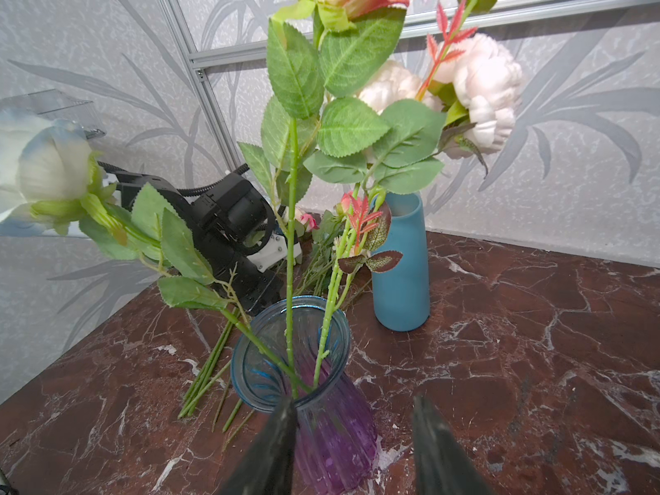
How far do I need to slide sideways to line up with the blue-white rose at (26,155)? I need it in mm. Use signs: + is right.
-182
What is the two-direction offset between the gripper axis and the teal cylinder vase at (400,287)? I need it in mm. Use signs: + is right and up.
[80, -149]
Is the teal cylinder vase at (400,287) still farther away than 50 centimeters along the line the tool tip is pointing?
Nope
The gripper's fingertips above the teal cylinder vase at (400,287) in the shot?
Nope
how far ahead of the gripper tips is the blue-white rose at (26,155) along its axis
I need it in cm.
10
